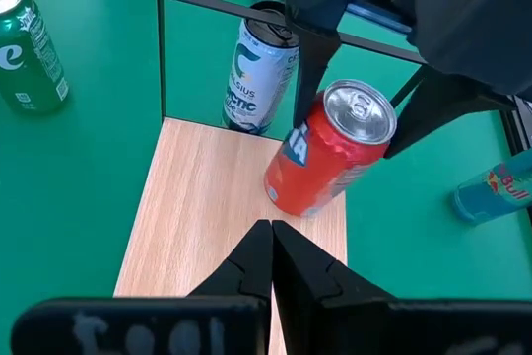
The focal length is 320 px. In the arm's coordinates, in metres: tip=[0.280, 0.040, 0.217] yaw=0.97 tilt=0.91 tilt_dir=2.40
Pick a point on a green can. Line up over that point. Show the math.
Green can: pixel (7, 49)
Going straight down, the gripper lands at: (212, 317)
Offset right in the picture ≈ -0.192 m
Offset up in the picture ≈ 0.190 m
Picture right, in the arm's axes = (cos(yaw), sin(yaw)) = (cos(0.97), sin(0.97)) = (0.565, 0.825)
Picture up, in the arm's axes = (-sin(yaw), cos(yaw)) = (-0.825, 0.565)
Move = offset right · picture right + offset up · picture up = -0.192 · (0.565, 0.825) + 0.190 · (-0.825, 0.565) = (-0.265, -0.051) m
New position = tip + move = (0.280, 0.040) + (-0.265, -0.051) = (0.015, -0.011) m
Distance to move = √((-0.265)² + (-0.051)²) = 0.270 m
Already lined up (within 0.02 m)? 0.270 ≥ 0.02, so no
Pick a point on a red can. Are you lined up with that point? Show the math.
Red can: pixel (331, 148)
Going straight down, the gripper lands at: (212, 317)
Offset right in the picture ≈ 0.061 m
Offset up in the picture ≈ 0.086 m
Picture right, in the arm's axes = (cos(yaw), sin(yaw)) = (cos(0.97), sin(0.97)) = (0.565, 0.825)
Picture up, in the arm's axes = (-sin(yaw), cos(yaw)) = (-0.825, 0.565)
Move = offset right · picture right + offset up · picture up = 0.061 · (0.565, 0.825) + 0.086 · (-0.825, 0.565) = (-0.036, 0.099) m
New position = tip + move = (0.280, 0.040) + (-0.036, 0.099) = (0.244, 0.139) m
Distance to move = √((-0.036)² + 0.099²) = 0.105 m
Lined up (within 0.02 m)? 0.105 ≥ 0.02, so no
